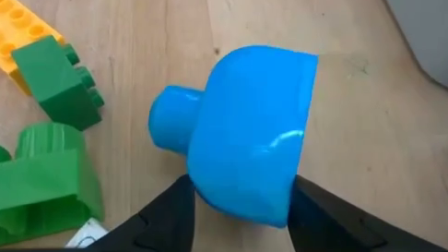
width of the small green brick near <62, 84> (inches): 0.9
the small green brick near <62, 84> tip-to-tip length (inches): 1.7
